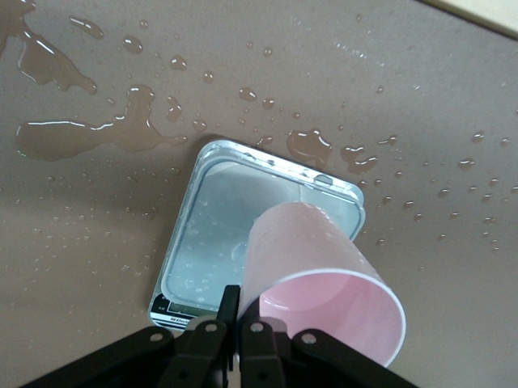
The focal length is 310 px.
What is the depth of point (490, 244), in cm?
34.2
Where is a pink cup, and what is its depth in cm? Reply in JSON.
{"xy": [332, 287], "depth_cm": 19.2}
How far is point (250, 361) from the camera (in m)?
0.091
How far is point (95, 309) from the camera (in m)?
0.320
